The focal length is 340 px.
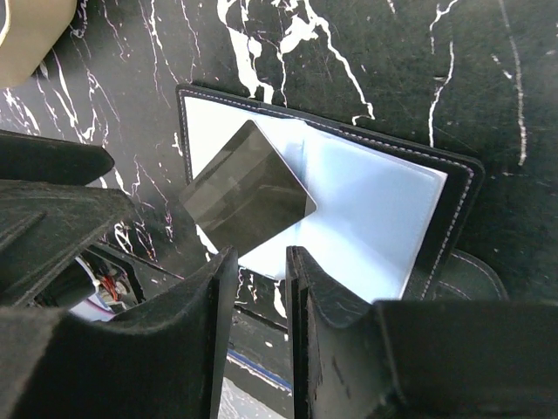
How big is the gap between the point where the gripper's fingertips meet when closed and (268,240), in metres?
0.042

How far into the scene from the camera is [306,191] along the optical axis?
163 mm

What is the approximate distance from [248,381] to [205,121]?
260mm

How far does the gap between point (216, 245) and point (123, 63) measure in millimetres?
131

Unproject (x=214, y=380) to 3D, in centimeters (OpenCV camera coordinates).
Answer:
(-1.7, 4.3, 8.8)

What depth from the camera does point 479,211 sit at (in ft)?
0.436

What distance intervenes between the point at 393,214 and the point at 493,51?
6.7 centimetres

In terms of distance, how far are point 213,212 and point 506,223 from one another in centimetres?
14.7

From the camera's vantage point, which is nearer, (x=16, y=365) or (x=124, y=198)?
(x=16, y=365)

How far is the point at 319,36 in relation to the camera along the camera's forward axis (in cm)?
13.8

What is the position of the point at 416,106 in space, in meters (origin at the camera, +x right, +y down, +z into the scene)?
(0.051, -0.040, 0.128)

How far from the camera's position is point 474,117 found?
4.68 inches

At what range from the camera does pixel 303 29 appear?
0.459 feet

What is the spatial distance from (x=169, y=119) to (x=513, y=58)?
0.181 m

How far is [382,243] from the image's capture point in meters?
0.156

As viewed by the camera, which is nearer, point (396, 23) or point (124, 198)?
point (396, 23)

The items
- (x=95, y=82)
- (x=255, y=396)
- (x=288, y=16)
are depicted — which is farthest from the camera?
(x=255, y=396)

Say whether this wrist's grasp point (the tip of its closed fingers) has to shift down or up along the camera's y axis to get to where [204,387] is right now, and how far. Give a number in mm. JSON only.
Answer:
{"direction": "down", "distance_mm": 22}

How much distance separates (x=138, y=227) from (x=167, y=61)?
171 millimetres

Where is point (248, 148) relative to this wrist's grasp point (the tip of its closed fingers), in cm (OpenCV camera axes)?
(-0.8, -4.8, 2.0)

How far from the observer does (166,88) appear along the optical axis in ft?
0.674

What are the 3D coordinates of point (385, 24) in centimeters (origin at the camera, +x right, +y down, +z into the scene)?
(3.8, -6.7, 12.2)

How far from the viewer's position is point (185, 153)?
0.701ft

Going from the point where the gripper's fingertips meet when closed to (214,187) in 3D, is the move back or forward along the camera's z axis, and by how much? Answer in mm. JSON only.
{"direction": "forward", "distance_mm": 46}

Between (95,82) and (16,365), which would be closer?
(16,365)

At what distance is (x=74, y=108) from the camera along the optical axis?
28.2 cm

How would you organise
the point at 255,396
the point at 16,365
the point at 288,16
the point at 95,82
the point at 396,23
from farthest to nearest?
the point at 255,396 > the point at 95,82 > the point at 288,16 > the point at 396,23 > the point at 16,365
